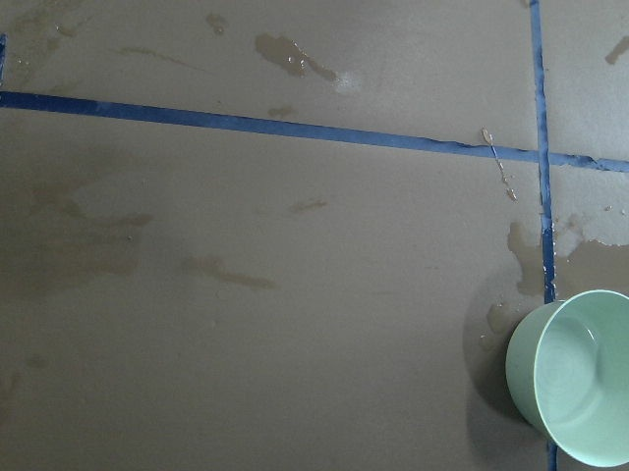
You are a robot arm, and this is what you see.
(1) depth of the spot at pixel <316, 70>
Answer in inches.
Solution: 13.0 in
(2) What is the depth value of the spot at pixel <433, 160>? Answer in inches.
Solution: 13.7 in
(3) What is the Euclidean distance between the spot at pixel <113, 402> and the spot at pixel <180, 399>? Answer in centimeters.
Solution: 3.9 cm
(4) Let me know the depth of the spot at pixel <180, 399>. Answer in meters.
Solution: 0.283 m
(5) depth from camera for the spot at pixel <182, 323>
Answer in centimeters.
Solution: 28.9 cm
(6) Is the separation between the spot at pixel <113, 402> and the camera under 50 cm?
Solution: yep
